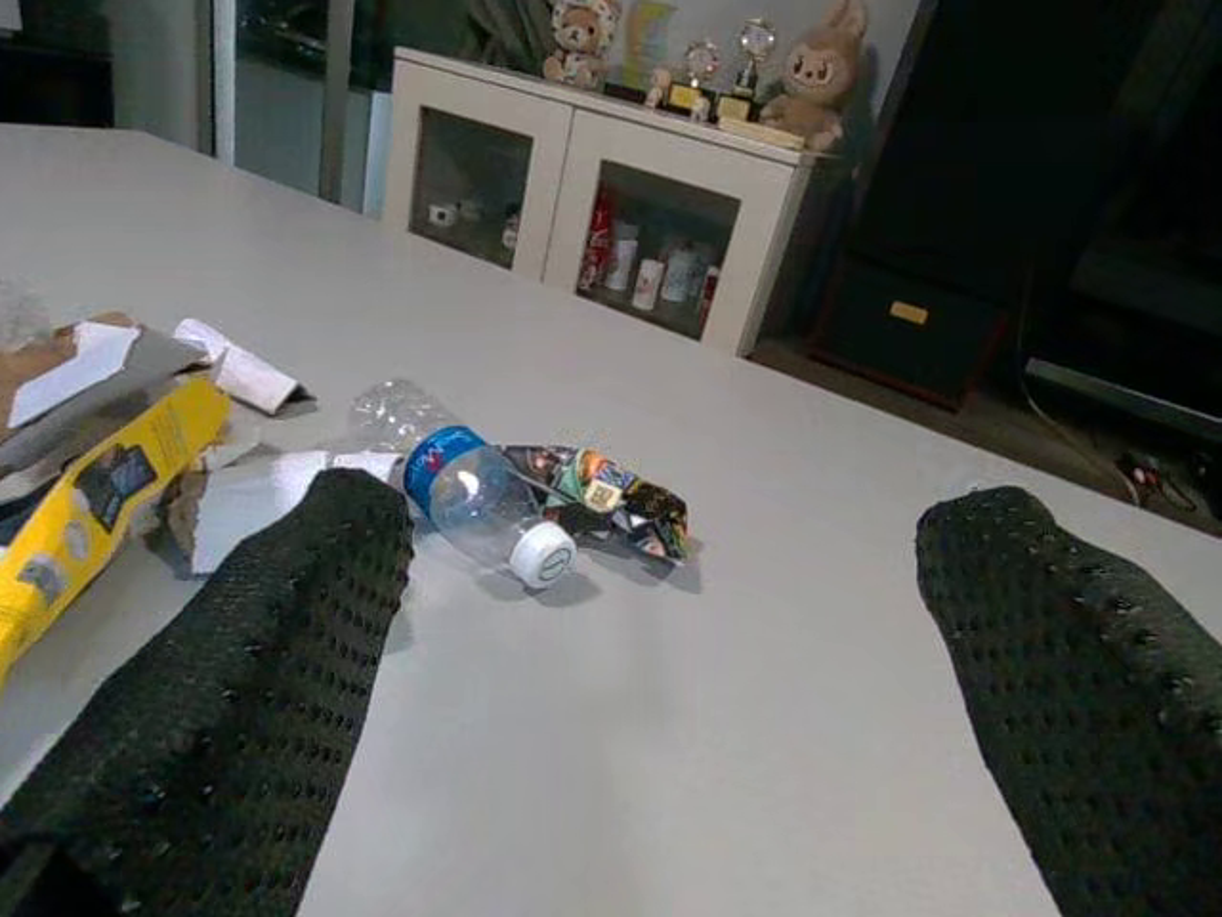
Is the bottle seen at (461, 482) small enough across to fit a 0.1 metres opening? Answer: Yes.
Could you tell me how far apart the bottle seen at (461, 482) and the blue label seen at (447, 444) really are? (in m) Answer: 0.023 metres.
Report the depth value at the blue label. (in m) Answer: 0.375 metres.
